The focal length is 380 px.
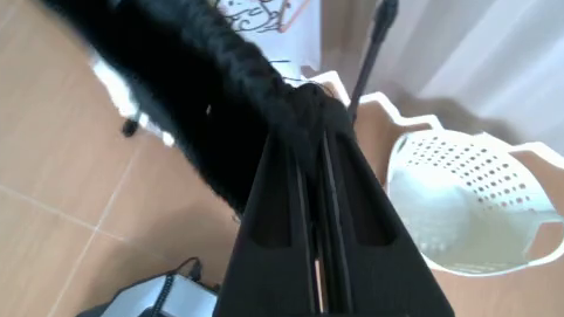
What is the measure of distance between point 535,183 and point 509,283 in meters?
0.44

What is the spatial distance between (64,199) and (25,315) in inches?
15.18

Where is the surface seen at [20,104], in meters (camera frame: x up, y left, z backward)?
(0.212, 1.027, -1.473)

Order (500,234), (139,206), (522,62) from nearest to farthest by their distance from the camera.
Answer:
(522,62) → (500,234) → (139,206)

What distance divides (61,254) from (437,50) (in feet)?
4.47

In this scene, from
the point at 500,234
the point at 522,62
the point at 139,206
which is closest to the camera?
the point at 522,62

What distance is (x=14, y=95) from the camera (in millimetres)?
1486

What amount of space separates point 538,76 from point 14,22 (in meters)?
1.95

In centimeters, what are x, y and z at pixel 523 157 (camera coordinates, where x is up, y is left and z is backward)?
(0.5, -90.1, -141.4)

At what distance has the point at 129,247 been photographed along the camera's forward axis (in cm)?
130.4

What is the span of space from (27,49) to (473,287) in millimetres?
1927

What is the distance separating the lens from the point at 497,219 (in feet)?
3.89

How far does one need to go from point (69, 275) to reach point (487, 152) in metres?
1.38

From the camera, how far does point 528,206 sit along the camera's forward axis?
1.07 m

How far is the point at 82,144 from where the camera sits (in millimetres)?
1422

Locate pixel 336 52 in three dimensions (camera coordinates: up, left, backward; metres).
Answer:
(0.345, -0.176, -1.219)

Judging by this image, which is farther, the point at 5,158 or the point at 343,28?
the point at 5,158

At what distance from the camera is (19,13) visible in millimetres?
1600

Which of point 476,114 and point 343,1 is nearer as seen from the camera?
point 343,1

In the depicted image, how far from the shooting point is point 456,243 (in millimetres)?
1281

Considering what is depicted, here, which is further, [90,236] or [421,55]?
[90,236]

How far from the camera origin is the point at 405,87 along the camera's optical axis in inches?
50.97

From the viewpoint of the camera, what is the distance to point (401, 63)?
118.7cm
